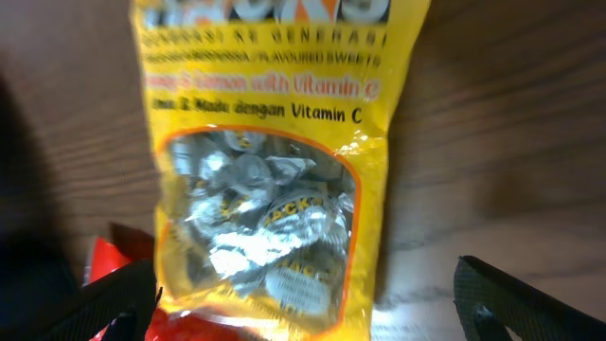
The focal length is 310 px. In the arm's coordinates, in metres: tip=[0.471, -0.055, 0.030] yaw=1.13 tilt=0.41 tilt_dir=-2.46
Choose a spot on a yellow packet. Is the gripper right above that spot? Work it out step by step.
Yellow packet: at (275, 74)
Going straight down, the gripper lands at: (314, 258)
Gap right in the image ≈ -0.015 m
Gap up in the image ≈ 0.063 m
Image right, in the arm's axes = (cos(yaw), sin(yaw)) = (cos(1.13), sin(1.13)) = (0.427, 0.904)
Image up, in the arm's axes = (-sin(yaw), cos(yaw)) = (-0.904, 0.427)
Move = gap right × image right + gap up × image up = -0.015 × (0.427, 0.904) + 0.063 × (-0.904, 0.427) = (-0.063, 0.013) m
Goal = tip + move = (0.471, -0.055) + (-0.063, 0.013) = (0.408, -0.042) m
Length of the move = √((-0.063)² + 0.013²) = 0.064 m
Lined up (within 0.02 m)? 0.064 ≥ 0.02, so no
